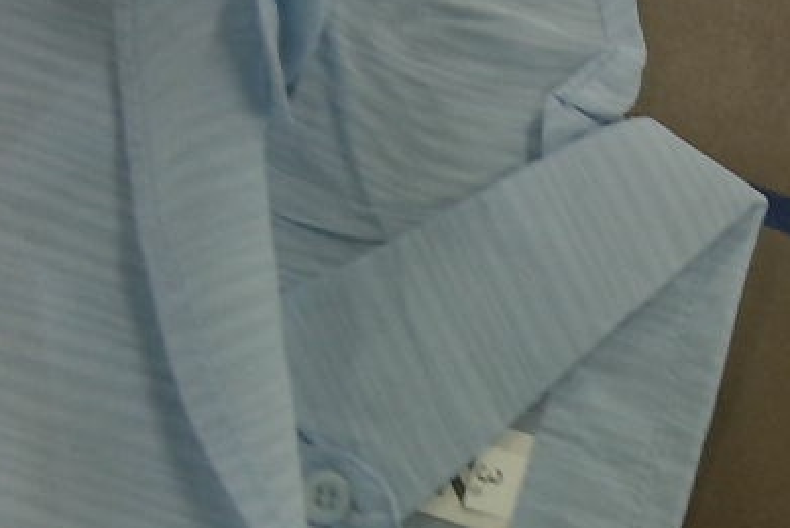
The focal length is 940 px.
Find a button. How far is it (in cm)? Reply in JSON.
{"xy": [324, 486], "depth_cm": 21.9}
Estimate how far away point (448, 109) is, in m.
0.240
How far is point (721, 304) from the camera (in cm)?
23.8
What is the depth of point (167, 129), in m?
0.224
